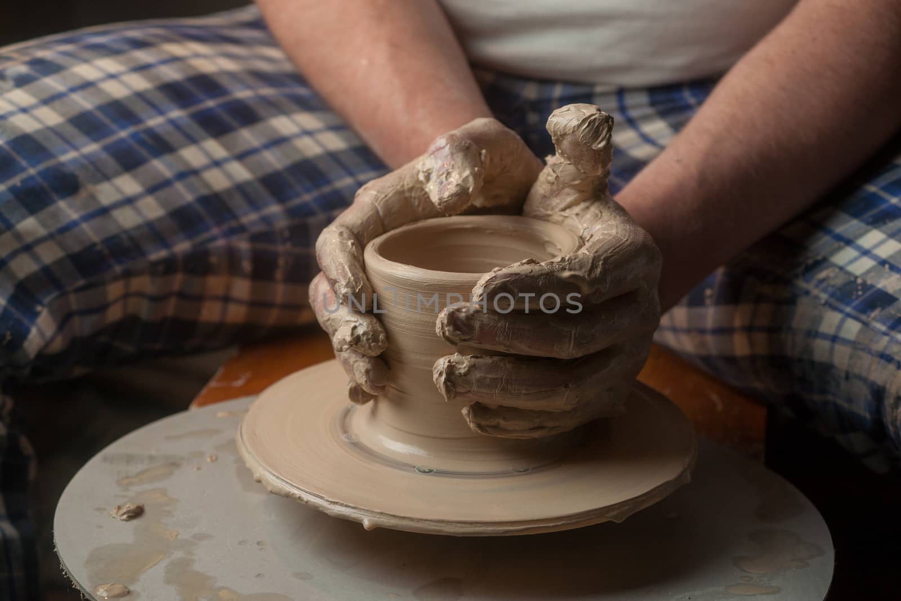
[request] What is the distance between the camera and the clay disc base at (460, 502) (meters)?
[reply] 0.568
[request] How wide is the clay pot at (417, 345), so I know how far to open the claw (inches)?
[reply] 3.9
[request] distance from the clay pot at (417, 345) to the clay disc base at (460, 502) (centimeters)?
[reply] 7.3
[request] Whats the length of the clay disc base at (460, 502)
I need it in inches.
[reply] 7.9
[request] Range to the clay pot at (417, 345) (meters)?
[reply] 0.588
